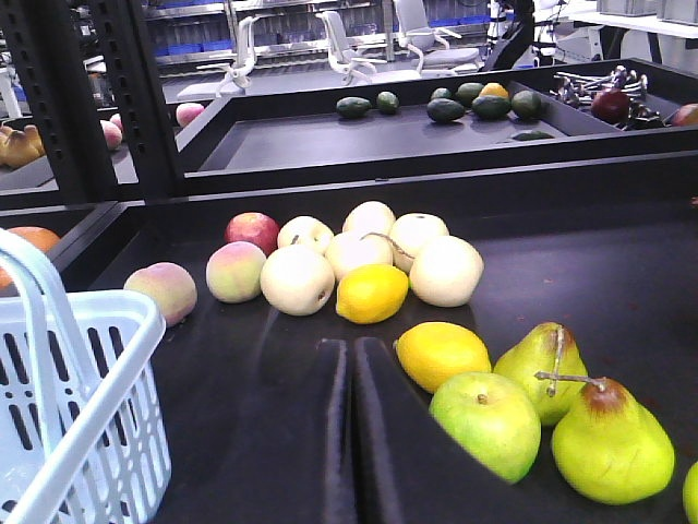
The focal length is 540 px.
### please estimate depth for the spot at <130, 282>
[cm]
62.9 cm

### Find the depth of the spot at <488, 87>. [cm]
140.6 cm

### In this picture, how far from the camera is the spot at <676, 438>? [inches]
16.9 in

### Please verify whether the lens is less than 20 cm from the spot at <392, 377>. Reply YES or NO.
YES

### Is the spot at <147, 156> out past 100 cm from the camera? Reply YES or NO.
NO

